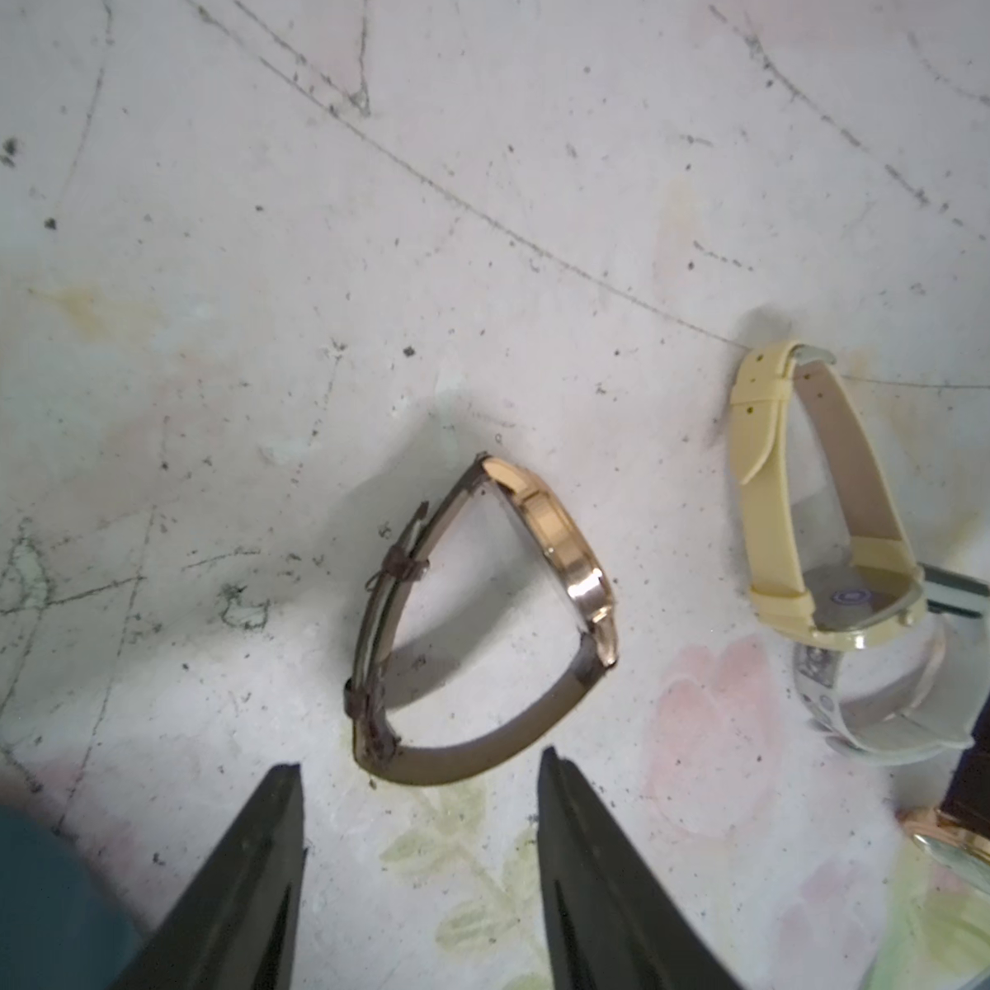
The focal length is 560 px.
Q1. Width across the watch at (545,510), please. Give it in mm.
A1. 69 mm

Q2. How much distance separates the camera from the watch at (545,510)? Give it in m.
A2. 0.132 m

